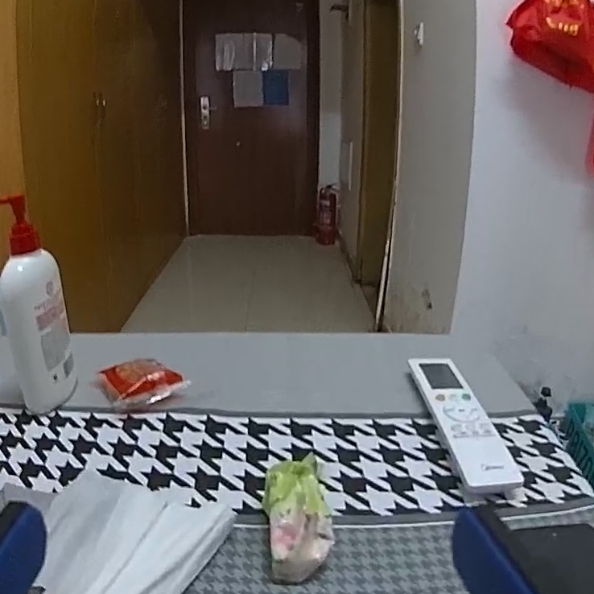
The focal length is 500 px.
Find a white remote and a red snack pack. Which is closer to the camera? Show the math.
White remote: at (486, 465), depth ≈ 33.6 cm
Red snack pack: at (142, 381), depth ≈ 43.4 cm
Compare the depths: 33.6 < 43.4
Closer: white remote
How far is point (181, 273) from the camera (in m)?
3.110
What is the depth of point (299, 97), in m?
3.358
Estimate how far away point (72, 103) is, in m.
1.573
